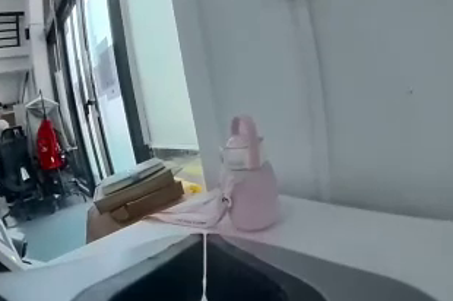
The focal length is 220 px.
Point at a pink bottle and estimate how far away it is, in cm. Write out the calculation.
Location: (247, 178)
Edge pixels: (221, 181), (270, 166)
Apparent span = sqrt((270 - 221)**2 + (181 - 166)**2) = 51 px
Physical span ~ 8.8 cm
Distance from the camera = focal length * physical span / apparent span = 220 * 8.8 / 51 = 38.0 cm
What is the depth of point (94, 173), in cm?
252.3
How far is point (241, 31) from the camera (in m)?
0.526
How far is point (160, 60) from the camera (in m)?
1.271
